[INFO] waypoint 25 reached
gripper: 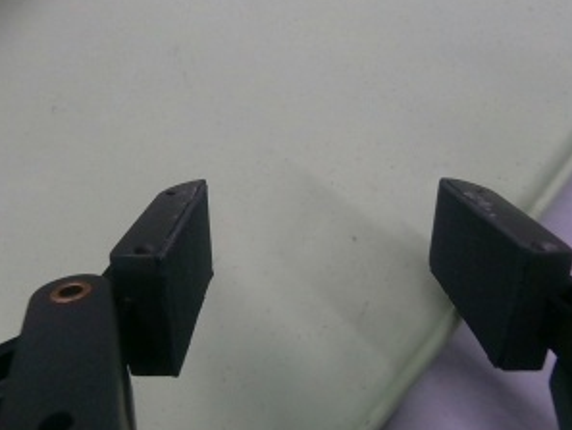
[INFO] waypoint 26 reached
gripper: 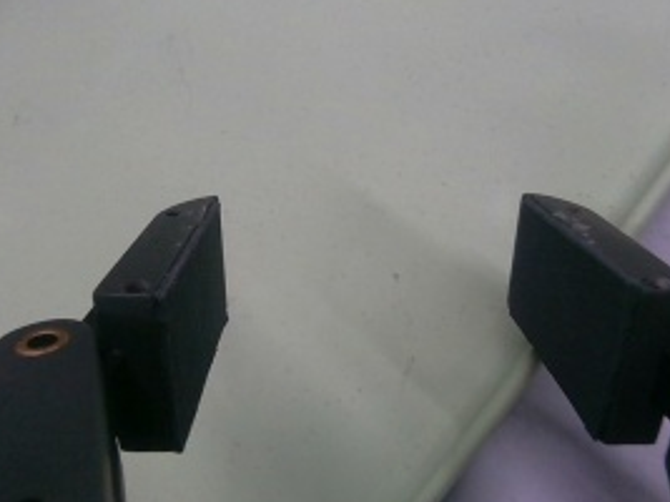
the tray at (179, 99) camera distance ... 19 centimeters
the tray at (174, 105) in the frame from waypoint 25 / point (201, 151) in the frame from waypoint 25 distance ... 3 centimeters
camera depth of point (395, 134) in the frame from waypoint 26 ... 15 centimeters
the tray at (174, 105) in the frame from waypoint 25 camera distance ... 18 centimeters
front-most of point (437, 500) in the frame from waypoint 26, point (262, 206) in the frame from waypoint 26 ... point (437, 500) in the frame from waypoint 26
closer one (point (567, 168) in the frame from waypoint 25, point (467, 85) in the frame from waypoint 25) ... point (567, 168) in the frame from waypoint 25
